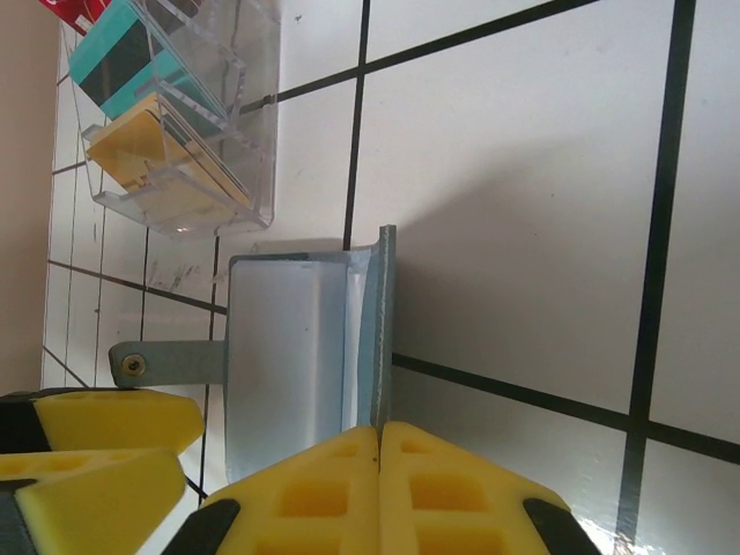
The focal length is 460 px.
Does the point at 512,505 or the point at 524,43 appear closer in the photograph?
the point at 512,505

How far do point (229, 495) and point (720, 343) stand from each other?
0.095 m

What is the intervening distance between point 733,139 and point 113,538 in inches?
6.67

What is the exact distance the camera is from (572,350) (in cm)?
11.0

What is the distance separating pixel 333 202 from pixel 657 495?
0.430 feet

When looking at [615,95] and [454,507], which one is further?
[615,95]

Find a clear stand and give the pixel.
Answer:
(249, 139)

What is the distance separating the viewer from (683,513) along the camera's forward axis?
0.093 metres

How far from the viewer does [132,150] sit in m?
0.206

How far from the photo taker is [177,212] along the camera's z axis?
22.1 cm

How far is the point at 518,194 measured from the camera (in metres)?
0.121

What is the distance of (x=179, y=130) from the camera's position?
17.5 cm

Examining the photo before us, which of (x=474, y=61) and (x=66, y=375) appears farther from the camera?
(x=66, y=375)

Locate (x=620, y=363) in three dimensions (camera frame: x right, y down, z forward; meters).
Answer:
(0.057, 0.018, 0.102)

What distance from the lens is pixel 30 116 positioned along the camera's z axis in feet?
1.768

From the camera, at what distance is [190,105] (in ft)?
0.580

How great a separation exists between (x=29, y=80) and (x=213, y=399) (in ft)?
1.745

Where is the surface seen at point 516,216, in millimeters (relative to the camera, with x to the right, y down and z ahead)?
(39, -17, 121)
